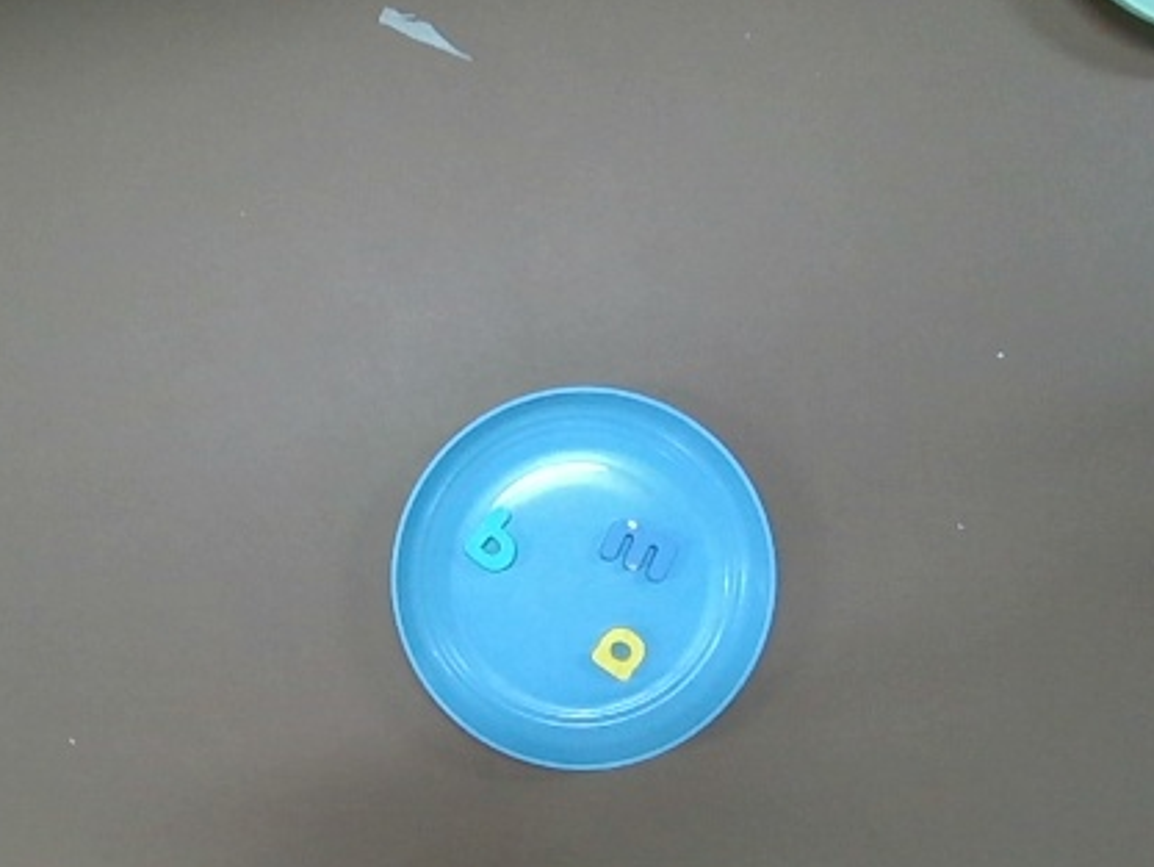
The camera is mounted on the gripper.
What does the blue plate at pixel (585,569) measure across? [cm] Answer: About 19.6 cm
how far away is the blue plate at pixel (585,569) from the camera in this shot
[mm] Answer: About 568 mm
